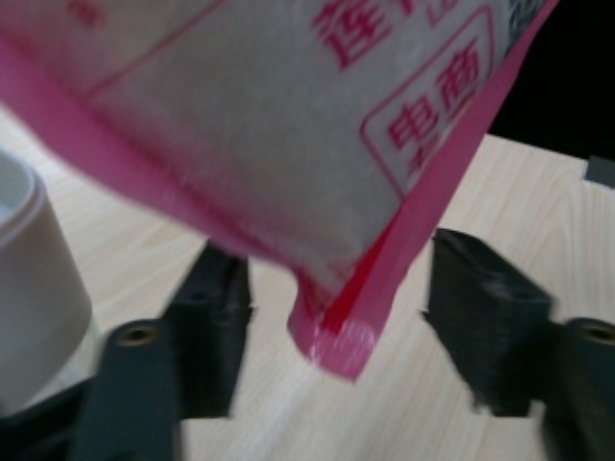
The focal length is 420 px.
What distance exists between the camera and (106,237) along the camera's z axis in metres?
0.23

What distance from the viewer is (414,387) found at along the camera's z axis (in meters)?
0.17

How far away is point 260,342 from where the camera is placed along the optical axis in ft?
0.60

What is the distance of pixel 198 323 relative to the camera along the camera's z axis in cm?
7.2

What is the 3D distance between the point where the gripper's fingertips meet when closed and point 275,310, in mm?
92

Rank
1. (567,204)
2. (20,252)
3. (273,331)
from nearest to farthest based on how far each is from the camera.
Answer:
(20,252), (273,331), (567,204)

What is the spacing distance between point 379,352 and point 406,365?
1.2 cm

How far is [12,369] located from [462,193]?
0.887ft

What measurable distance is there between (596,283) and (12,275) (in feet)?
0.85

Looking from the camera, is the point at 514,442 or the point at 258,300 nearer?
the point at 514,442

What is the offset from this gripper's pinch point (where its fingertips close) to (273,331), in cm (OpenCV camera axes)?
(-2.5, 3.8, 7.3)

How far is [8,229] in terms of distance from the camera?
7.4cm

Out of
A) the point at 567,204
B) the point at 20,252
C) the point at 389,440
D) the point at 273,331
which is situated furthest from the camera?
the point at 567,204

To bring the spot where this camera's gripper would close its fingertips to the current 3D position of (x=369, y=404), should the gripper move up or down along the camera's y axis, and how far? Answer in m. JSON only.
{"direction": "down", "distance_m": 0.060}

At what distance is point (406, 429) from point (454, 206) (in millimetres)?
160

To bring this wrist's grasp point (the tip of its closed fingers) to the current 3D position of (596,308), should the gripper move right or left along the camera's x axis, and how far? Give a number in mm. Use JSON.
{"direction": "right", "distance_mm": 136}

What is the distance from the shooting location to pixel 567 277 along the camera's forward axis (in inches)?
8.90

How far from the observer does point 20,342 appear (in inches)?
3.08

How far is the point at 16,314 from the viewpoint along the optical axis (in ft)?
0.25

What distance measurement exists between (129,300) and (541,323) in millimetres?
177

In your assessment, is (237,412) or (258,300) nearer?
(237,412)

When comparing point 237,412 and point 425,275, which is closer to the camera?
point 237,412

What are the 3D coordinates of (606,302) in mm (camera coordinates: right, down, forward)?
(153, 37, 212)

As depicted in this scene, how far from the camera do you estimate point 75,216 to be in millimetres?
246

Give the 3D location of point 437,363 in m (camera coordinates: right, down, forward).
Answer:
(0.055, 0.057, 0.178)

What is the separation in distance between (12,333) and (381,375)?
0.14 meters

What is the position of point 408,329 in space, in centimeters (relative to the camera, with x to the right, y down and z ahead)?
(4.6, 4.6, 19.2)
